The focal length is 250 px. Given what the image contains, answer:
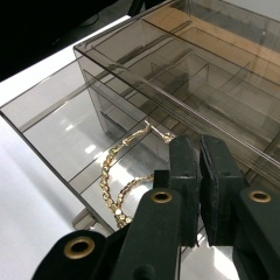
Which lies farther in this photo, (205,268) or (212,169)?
(205,268)

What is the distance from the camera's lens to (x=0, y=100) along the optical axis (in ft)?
1.077

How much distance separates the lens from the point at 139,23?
214 mm

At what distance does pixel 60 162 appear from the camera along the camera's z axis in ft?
0.859

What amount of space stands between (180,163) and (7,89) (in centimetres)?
32.1

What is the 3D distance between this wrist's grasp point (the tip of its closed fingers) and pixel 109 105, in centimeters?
12.1

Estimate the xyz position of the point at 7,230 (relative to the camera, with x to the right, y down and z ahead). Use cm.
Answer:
(-11.0, 7.6, 22.7)

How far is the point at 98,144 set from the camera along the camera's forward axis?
10.61 inches

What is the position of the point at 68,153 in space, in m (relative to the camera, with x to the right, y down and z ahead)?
(-0.072, 0.014, 0.267)

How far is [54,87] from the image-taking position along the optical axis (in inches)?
8.00

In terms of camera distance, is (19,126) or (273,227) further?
(19,126)

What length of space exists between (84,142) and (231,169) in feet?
0.702

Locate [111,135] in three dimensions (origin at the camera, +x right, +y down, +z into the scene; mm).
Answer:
(-28, -4, 263)

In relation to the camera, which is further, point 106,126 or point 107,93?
point 106,126

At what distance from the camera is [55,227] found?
22.3 centimetres

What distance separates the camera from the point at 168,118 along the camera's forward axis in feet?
0.523

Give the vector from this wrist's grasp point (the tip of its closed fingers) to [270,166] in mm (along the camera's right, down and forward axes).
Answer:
(41, 5, 8)

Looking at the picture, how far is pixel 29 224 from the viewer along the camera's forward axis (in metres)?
0.227

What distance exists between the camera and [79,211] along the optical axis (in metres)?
0.226

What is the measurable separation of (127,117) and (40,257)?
5.12 inches

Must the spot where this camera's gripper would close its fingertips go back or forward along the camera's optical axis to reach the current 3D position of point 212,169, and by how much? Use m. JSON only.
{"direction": "back", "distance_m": 0.031}

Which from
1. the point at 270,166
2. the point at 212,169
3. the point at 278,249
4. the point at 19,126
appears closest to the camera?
the point at 278,249

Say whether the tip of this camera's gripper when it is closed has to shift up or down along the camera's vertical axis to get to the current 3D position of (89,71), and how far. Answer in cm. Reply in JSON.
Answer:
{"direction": "up", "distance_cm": 6.1}

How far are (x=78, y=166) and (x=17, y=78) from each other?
0.566ft

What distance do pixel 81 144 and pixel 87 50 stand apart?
11.0 centimetres

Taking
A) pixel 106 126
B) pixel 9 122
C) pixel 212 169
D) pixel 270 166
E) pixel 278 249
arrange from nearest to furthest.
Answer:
pixel 278 249
pixel 212 169
pixel 270 166
pixel 9 122
pixel 106 126

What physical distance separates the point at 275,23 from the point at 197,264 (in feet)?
0.658
